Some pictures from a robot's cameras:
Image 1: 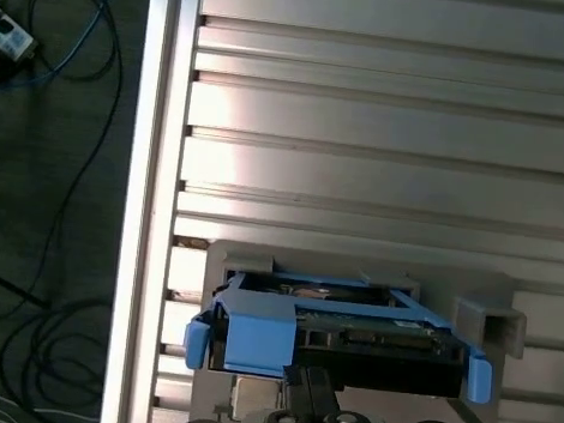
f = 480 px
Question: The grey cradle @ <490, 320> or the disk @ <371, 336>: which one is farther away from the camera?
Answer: The grey cradle

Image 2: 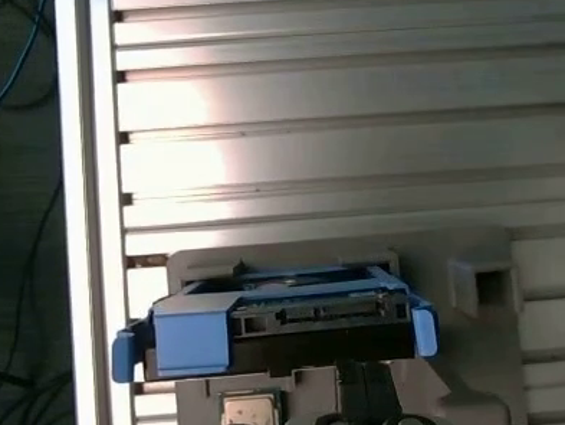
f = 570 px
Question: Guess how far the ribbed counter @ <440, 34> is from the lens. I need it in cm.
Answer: Around 36.1 cm

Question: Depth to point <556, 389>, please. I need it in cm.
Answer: Around 36.2 cm

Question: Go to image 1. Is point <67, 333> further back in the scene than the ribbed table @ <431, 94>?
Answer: Yes

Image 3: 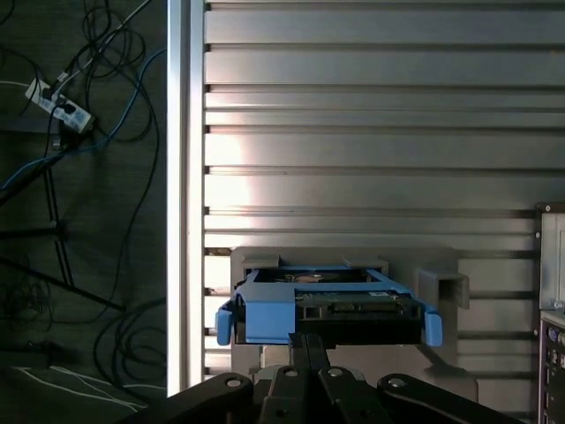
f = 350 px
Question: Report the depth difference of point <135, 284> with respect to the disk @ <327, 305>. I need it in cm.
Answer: Around 99.9 cm

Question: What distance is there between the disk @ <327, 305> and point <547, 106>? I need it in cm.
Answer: Around 31.6 cm

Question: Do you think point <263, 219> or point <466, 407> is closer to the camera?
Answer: Point <466, 407>

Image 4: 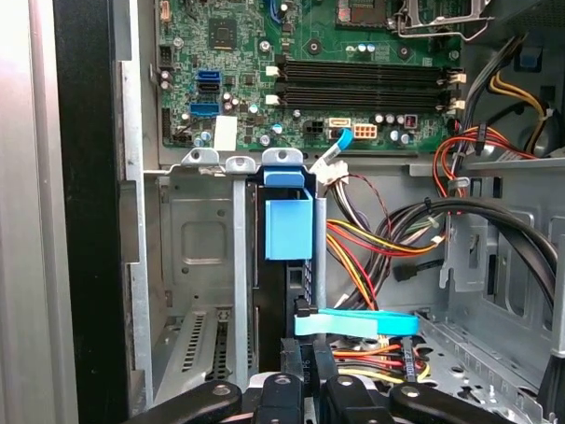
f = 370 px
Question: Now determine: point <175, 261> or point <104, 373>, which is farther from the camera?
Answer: Point <175, 261>

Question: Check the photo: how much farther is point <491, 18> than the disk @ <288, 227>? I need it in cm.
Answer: Around 11.9 cm

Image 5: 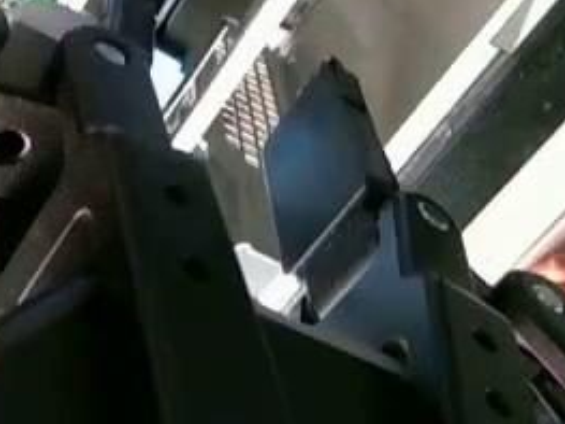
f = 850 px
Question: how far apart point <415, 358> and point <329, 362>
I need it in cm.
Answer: Around 1.2 cm

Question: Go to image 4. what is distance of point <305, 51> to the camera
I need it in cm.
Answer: Around 29.0 cm

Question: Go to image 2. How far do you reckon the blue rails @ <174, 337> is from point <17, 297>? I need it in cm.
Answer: Around 114.6 cm

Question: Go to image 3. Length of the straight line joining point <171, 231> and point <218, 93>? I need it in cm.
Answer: Around 14.2 cm

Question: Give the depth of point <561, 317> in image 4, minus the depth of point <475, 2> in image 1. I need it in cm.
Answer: -16.1 cm

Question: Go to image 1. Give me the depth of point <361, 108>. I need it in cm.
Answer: Around 33.9 cm

